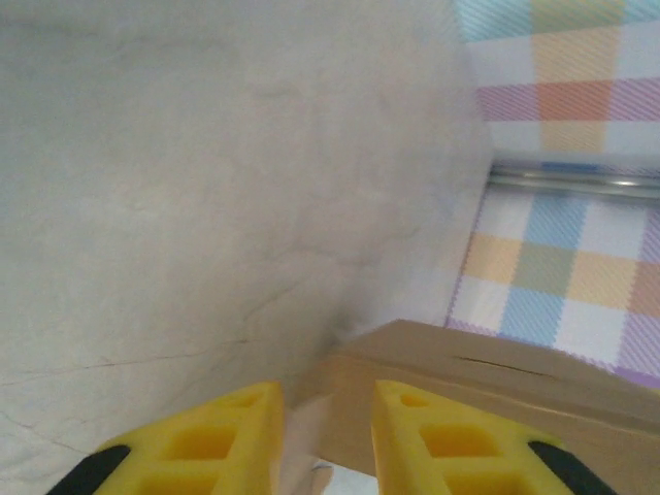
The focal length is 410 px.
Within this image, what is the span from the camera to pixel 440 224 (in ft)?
1.882

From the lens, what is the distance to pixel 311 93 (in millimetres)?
289

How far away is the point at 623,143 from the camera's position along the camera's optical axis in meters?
0.605

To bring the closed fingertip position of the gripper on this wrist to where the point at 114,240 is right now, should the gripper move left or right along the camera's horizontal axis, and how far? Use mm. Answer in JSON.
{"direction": "left", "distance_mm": 101}

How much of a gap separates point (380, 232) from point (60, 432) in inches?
12.36

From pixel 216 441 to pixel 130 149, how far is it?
0.161 meters

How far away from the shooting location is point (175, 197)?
8.46 inches

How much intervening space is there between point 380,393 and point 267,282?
0.702 ft

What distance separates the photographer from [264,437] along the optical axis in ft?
0.224

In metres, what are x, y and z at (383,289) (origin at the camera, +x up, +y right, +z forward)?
(-0.045, 0.066, 0.455)

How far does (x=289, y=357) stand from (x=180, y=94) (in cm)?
21.4

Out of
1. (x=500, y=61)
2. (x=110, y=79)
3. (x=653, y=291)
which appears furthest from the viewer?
(x=653, y=291)

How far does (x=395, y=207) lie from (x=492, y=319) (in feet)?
1.345

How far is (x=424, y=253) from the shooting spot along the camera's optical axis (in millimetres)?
540

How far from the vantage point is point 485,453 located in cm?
6.5

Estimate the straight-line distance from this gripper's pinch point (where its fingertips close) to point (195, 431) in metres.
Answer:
0.033

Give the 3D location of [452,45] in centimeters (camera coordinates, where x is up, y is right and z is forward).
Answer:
(24.4, 15.4, 48.2)

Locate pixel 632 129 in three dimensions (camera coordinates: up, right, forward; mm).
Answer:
(170, 439, 569)

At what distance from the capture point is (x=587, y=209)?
715 millimetres

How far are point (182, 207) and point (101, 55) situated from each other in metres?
0.079

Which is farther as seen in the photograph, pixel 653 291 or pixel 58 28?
pixel 653 291

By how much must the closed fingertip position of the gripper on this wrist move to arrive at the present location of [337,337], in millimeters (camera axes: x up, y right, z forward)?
(-51, 12, 299)

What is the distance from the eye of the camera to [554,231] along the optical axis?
2.397ft

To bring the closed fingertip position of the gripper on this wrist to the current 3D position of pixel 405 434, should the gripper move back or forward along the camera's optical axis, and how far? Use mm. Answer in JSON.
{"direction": "back", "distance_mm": 27}

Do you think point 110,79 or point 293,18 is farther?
point 293,18

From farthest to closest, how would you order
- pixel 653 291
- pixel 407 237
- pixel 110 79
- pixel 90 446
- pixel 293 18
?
1. pixel 653 291
2. pixel 407 237
3. pixel 293 18
4. pixel 90 446
5. pixel 110 79

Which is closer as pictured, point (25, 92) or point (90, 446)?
point (25, 92)
